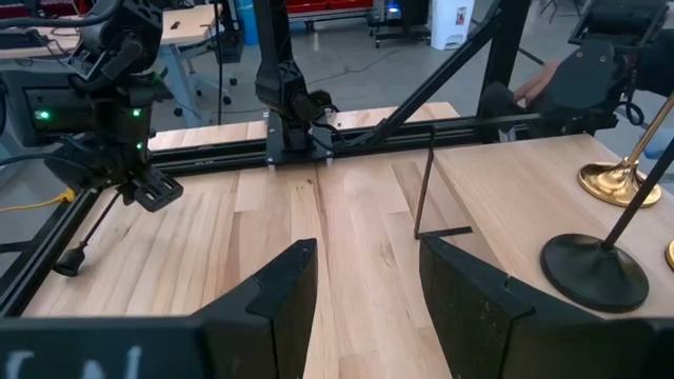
If we only count the gripper's forward direction, how far is the brass candle stick holder at (612, 182) from the fingertips?
A) 213 mm
B) 34 mm
C) 115 mm
D) 62 mm
A
Right or left: which way to slide the gripper toward the brass candle stick holder at (612, 182)?
A) right
B) left
A
